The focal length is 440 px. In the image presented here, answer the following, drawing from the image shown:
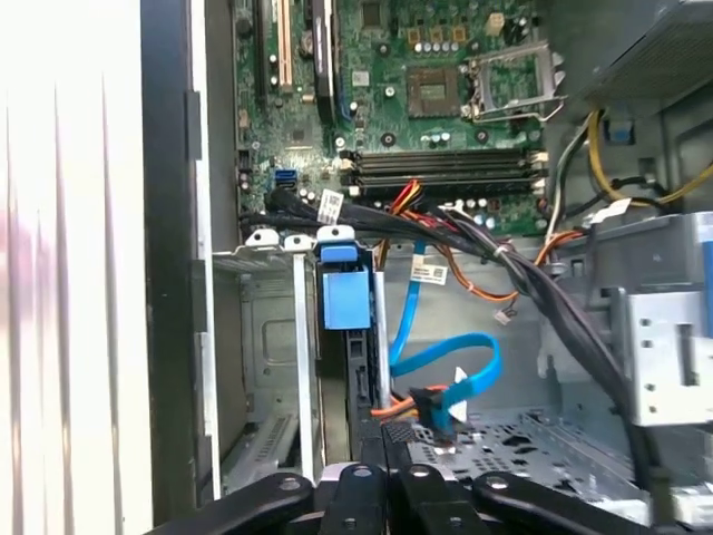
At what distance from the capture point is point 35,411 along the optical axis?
0.354 m

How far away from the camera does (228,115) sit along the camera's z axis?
1.080 ft

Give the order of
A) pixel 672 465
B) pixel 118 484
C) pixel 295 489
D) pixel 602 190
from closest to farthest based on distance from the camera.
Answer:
1. pixel 295 489
2. pixel 672 465
3. pixel 602 190
4. pixel 118 484

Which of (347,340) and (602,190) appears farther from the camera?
(602,190)

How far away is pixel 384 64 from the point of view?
0.355 meters

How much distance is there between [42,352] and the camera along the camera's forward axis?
35.7cm

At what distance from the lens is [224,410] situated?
26.7cm

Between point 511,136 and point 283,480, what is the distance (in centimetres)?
32.8

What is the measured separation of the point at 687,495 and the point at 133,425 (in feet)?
1.207

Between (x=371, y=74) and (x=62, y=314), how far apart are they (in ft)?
1.045

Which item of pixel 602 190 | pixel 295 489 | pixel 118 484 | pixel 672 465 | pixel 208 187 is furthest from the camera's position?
pixel 118 484

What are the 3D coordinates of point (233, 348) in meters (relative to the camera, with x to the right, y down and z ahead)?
(-0.087, 0.055, 0.319)

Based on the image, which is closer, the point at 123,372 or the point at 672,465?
the point at 672,465

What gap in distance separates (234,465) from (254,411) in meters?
0.109

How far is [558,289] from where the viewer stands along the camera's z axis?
0.886ft

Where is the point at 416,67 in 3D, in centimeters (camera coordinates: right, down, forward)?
(5.0, -16.5, 35.4)

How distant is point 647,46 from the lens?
0.837ft

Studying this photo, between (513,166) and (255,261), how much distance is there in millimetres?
218

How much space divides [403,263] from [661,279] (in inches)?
6.97

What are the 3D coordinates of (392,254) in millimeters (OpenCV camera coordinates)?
(31, -14, 358)

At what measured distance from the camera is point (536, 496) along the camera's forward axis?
0.335 ft

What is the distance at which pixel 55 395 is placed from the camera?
0.355 metres

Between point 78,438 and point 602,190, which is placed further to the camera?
point 78,438
